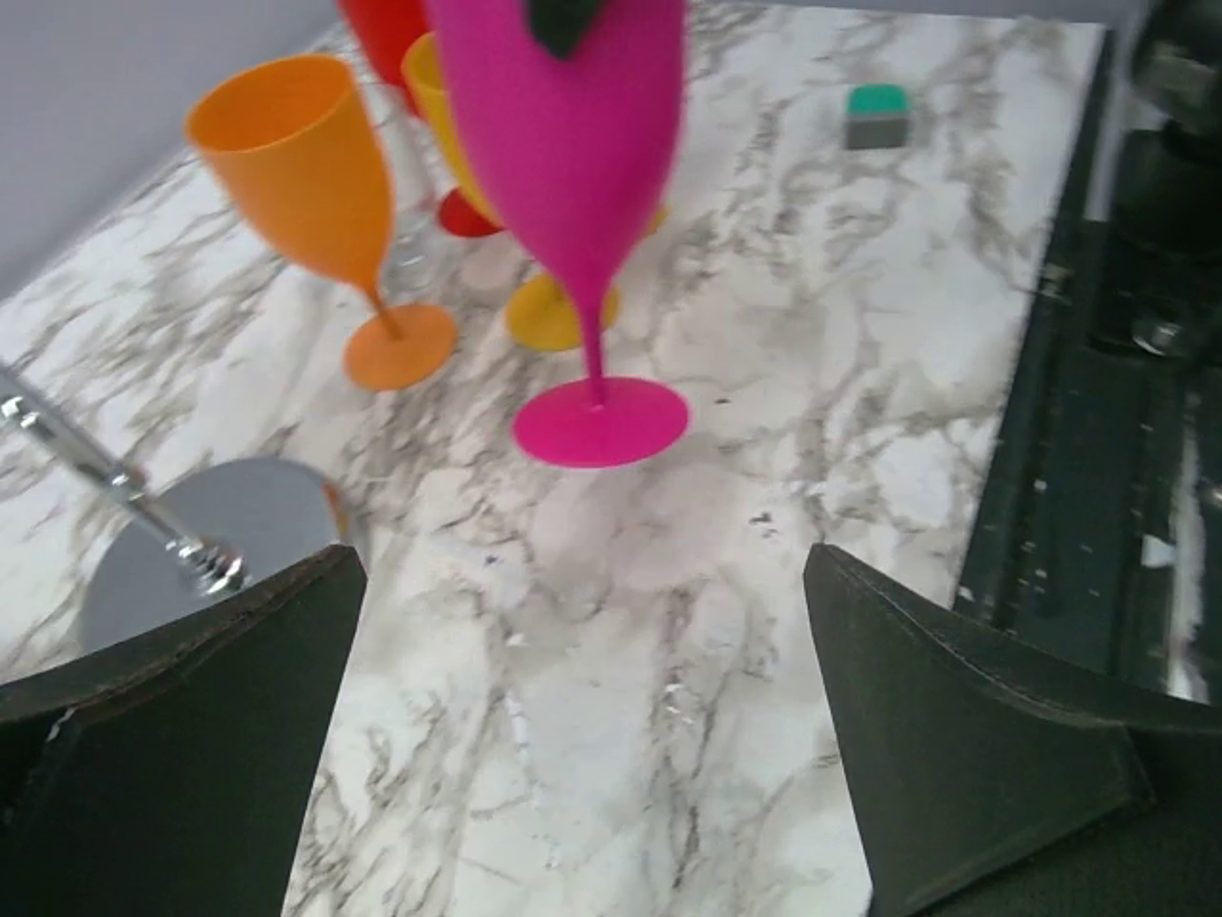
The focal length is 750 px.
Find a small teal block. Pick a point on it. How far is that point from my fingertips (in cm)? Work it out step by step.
Where the fingertips would meet: at (583, 562), depth: about 14.9 cm
Small teal block: at (879, 115), depth: about 52.0 cm
Ahead = object depth - fingertip depth = 52.0 - 14.9 = 37.1 cm
Right of the fingertips: about 19.0 cm
Down from the fingertips: about -26.6 cm
Distance = sqrt(ahead^2 + right^2 + down^2) = sqrt(37.1^2 + 19.0^2 + (-26.6)^2) = 49.4 cm
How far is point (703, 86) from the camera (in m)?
0.612
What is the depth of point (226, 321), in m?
0.526
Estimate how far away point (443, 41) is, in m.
0.225
